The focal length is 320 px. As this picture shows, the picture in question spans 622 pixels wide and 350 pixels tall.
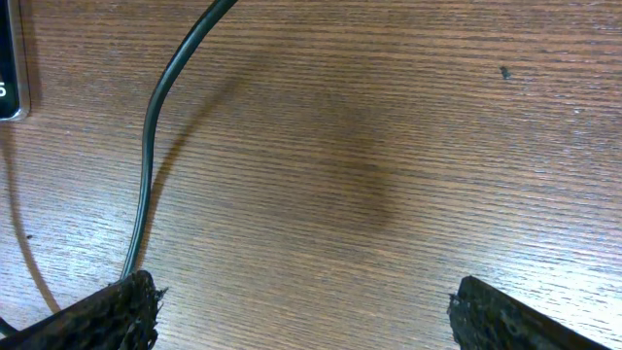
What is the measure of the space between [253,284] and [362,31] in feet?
0.401

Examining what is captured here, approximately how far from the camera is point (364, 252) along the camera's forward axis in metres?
0.137

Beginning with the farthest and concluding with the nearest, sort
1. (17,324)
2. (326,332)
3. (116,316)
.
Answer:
(17,324) > (326,332) > (116,316)

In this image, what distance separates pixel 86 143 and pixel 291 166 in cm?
10.9

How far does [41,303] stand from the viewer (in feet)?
0.595

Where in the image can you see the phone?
(10, 58)

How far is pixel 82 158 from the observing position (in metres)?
0.162

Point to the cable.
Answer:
(151, 126)

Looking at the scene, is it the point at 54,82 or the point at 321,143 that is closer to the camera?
the point at 321,143

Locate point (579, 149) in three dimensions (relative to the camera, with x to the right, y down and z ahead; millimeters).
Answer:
(100, -9, 114)

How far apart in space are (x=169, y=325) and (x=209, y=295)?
3.1 cm

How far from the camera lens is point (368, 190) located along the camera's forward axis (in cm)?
13.3

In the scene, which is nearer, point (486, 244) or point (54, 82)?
point (486, 244)

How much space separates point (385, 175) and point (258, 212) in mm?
59

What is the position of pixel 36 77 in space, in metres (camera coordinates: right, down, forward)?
(-0.141, -0.050, 0.162)

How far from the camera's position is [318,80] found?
0.432ft

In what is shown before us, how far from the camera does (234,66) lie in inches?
5.47

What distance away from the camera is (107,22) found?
150mm

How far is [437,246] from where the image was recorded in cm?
13.0
